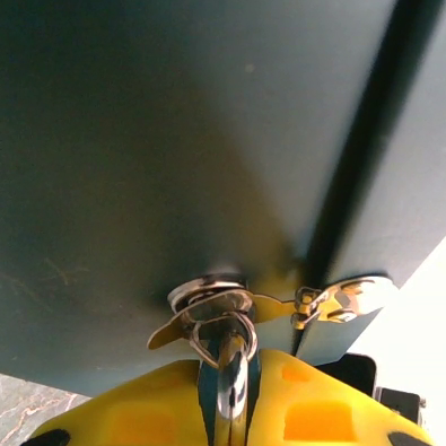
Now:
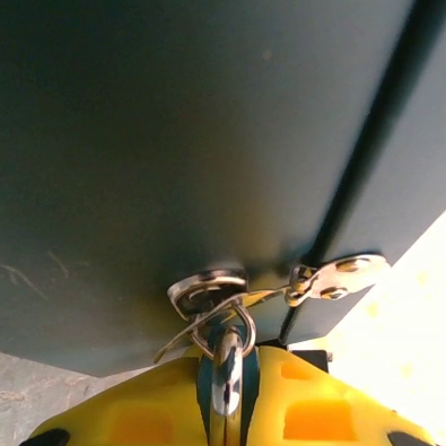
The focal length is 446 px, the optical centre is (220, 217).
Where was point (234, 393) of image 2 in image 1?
moved
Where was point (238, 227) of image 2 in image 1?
moved
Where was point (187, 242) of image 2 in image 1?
on the gripper
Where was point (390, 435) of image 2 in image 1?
on the gripper
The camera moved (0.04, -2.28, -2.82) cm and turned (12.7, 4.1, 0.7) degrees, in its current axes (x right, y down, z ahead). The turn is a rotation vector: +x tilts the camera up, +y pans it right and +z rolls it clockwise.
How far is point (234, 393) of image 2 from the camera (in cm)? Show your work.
Same point in image 1: it moved, so can't triangulate
Depth ~ 6.1 cm
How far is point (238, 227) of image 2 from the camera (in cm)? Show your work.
Same point in image 1: it moved, so can't triangulate
Depth ~ 6.3 cm
